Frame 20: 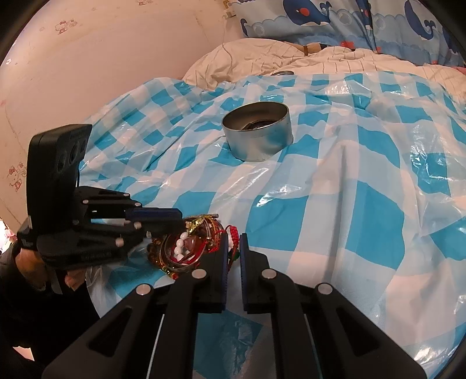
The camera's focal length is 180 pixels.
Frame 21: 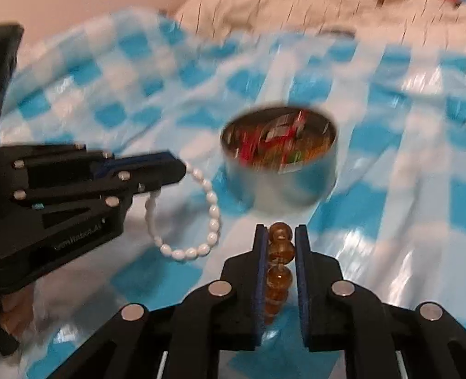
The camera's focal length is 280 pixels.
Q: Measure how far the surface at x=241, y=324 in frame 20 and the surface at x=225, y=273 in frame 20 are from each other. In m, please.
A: 0.049 m
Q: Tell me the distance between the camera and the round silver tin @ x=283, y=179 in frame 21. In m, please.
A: 0.198 m
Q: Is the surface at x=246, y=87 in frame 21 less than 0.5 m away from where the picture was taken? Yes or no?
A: yes
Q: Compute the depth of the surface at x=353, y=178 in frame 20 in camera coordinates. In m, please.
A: 0.114 m
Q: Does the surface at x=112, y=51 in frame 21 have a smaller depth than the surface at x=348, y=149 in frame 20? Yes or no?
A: no
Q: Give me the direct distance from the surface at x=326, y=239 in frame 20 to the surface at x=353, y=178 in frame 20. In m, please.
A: 0.050 m
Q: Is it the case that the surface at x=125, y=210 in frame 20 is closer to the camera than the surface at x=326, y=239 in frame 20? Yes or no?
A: no
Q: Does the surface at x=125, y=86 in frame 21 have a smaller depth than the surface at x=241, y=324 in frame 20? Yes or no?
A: no
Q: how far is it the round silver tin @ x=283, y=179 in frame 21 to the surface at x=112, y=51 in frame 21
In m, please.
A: 0.429 m
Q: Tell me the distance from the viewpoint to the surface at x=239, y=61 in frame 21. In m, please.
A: 0.441 m
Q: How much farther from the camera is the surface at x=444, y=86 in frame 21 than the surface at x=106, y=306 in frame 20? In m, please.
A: 0.142 m
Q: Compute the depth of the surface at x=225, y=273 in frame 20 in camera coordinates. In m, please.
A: 0.083 m
